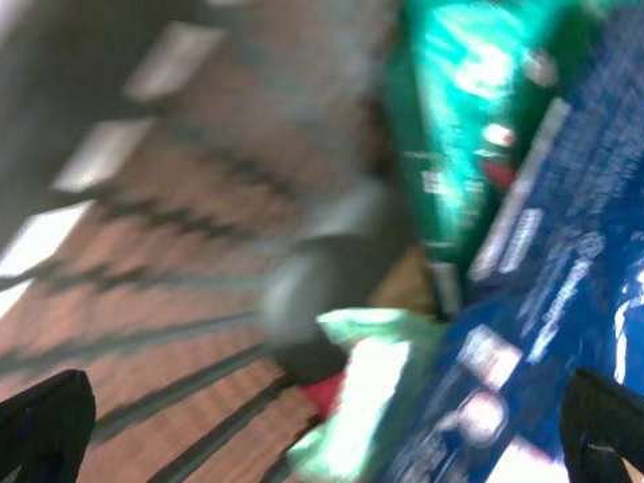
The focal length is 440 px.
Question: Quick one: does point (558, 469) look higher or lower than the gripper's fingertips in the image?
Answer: Lower.

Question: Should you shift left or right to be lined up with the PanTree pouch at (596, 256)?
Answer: Right.

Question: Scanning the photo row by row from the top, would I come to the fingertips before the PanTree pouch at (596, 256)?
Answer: No.

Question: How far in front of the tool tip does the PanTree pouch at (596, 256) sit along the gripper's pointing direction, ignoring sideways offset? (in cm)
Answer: Approx. 8.4 cm.

